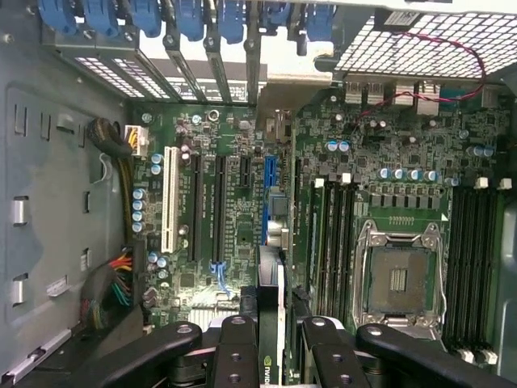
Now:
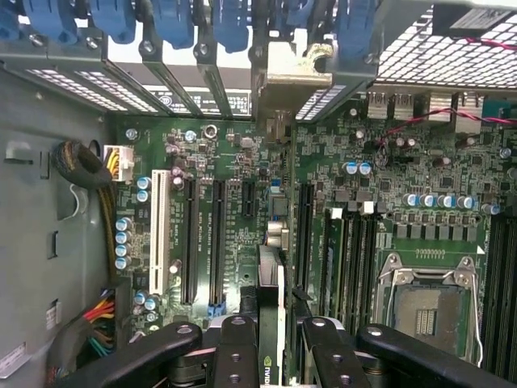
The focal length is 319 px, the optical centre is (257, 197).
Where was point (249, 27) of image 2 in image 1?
[244, 25]
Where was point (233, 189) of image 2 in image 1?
[233, 164]
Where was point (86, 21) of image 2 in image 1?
[124, 21]
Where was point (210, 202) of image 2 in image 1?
[213, 175]
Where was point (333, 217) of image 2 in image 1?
[316, 186]
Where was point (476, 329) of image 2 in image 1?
[441, 286]
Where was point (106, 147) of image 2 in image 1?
[127, 126]
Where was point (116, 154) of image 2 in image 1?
[135, 133]
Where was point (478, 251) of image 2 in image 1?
[442, 218]
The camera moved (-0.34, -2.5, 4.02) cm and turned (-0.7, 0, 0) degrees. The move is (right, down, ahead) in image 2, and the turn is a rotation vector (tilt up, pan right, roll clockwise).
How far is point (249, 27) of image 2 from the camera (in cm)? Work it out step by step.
Same point in image 1: (244, 25)
Lens distortion: small
Without the rotation = (244, 25) rotated by (0.7, 0, 0) degrees = (244, 20)
Shift in y = 20 - 27 = -7 px, too small to triangulate
Depth by eye ~ 11.3 cm
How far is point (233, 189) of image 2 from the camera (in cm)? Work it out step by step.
Same point in image 1: (233, 164)
Lens distortion: small
Without the rotation = (233, 164) rotated by (0.7, 0, 0) degrees = (233, 160)
Shift in y = 160 - 189 = -29 px
Pixels from centre = 160 - 197 = -37 px
Depth = (focal length * move down - pixels from centre * move ahead) / shift = (319 * (-2.5) - (-37) * 4.02) / (-29) = (-797.5 - (-148.74)) / (-29) = -648.76 / (-29) = 22.4 cm
